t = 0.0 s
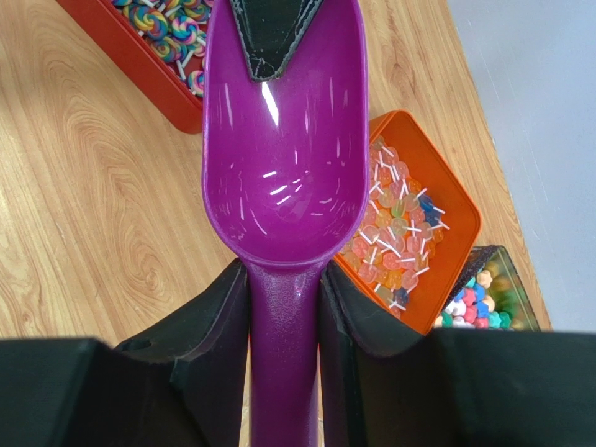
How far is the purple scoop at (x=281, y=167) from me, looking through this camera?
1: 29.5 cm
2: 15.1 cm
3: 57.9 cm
2
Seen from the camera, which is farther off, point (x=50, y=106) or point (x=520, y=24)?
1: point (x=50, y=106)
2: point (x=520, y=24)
2
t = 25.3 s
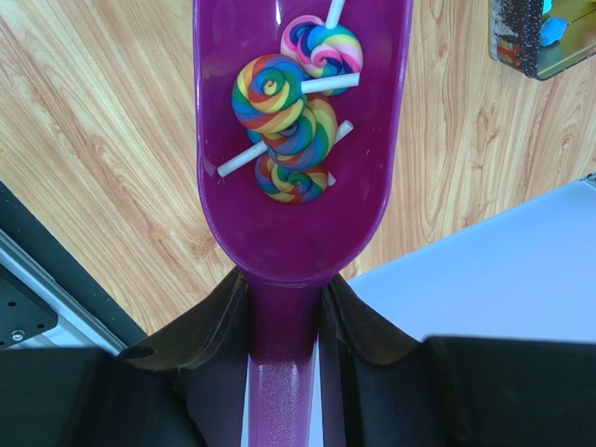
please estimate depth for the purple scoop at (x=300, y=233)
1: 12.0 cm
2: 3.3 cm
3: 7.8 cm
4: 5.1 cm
1
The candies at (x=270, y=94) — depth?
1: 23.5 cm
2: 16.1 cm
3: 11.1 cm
3
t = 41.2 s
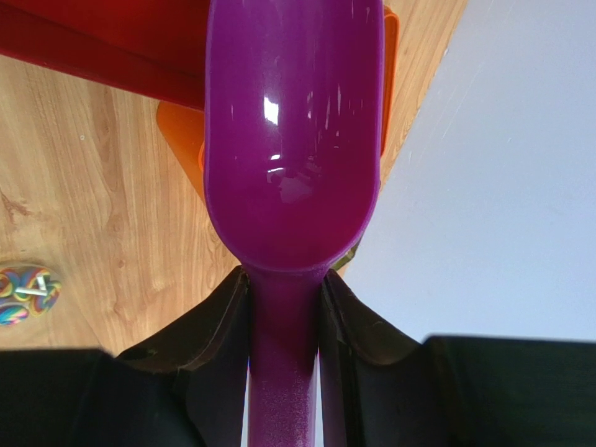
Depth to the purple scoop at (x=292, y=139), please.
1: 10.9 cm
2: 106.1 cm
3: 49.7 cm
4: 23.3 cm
1
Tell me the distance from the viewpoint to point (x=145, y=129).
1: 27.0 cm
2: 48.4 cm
1
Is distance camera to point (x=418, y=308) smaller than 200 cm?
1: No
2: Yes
2
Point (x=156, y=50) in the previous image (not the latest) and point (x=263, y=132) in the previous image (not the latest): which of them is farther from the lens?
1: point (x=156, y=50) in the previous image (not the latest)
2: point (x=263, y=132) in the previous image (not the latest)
1
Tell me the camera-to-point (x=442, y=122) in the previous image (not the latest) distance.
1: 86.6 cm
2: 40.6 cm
2
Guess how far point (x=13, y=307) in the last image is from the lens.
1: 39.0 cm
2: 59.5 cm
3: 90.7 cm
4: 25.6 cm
4
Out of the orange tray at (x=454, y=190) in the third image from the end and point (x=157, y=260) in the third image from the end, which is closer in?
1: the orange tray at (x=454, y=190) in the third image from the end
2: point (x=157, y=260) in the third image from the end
2
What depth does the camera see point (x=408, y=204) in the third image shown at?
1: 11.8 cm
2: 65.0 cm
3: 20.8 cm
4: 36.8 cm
2
